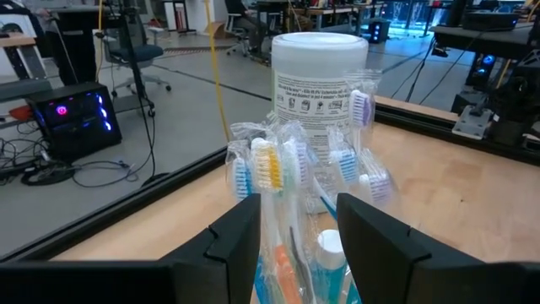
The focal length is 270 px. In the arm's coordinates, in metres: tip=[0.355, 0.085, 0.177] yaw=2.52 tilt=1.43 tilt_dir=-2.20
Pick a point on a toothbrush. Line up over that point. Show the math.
Toothbrush: at (267, 168)
Spot straight below the gripper: below the image
Error right in the image ≈ -0.012 m
Error up in the image ≈ 0.033 m
Image right, in the arm's axes = (cos(yaw), sin(yaw)) = (cos(2.52), sin(2.52)) = (-0.813, 0.582)
Image up, in the arm's axes = (-sin(yaw), cos(yaw)) = (-0.582, -0.813)
Move = error right * image right + error up * image up = -0.012 * (-0.813, 0.582) + 0.033 * (-0.582, -0.813) = (-0.009, -0.034) m
Target = tip + move = (0.355, 0.085) + (-0.009, -0.034) = (0.346, 0.051) m
Length of the move = sqrt((-0.009)^2 + (-0.034)^2) = 0.035 m
Already lined up (within 0.02 m)? 0.035 >= 0.02, so no
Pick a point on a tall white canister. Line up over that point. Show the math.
Tall white canister: at (315, 57)
Spot straight below the gripper: below the image
Error right in the image ≈ 0.030 m
Error up in the image ≈ 0.184 m
Image right, in the arm's axes = (cos(yaw), sin(yaw)) = (cos(2.52), sin(2.52)) = (-0.813, 0.582)
Image up, in the arm's axes = (-sin(yaw), cos(yaw)) = (-0.582, -0.813)
Move = error right * image right + error up * image up = 0.030 * (-0.813, 0.582) + 0.184 * (-0.582, -0.813) = (-0.131, -0.132) m
Target = tip + move = (0.355, 0.085) + (-0.131, -0.132) = (0.224, -0.047) m
Length of the move = sqrt((-0.131)^2 + (-0.132)^2) = 0.186 m
Already lined up (within 0.02 m)? 0.186 >= 0.02, so no
